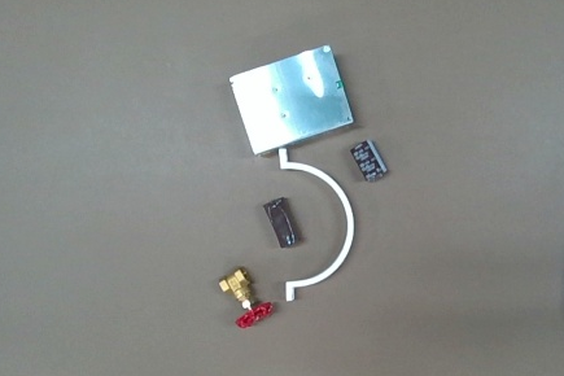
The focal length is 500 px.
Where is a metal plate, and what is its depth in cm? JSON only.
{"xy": [292, 101], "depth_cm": 61.9}
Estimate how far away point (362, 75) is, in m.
0.651
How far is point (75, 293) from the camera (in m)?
0.684
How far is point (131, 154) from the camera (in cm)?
66.4
